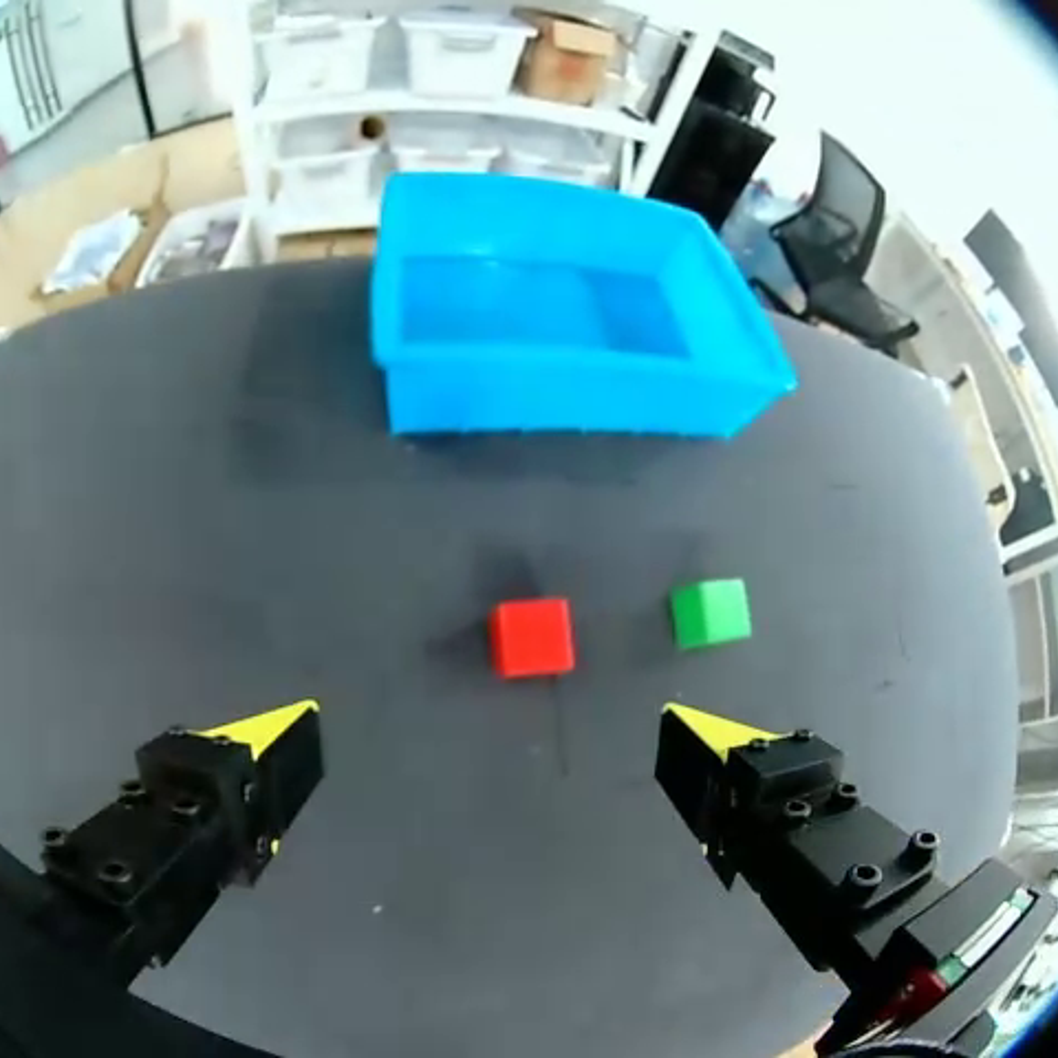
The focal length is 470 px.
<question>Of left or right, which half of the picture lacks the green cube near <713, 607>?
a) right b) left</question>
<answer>b</answer>
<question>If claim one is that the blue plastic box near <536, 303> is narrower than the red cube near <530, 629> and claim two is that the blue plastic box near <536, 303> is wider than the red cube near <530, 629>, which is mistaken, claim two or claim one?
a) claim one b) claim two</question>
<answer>a</answer>
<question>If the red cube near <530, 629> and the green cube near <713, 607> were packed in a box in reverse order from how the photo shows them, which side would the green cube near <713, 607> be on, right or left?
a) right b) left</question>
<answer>b</answer>
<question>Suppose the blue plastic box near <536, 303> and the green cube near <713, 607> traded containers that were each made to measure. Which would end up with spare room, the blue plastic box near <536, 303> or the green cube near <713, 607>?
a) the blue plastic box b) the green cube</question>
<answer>b</answer>
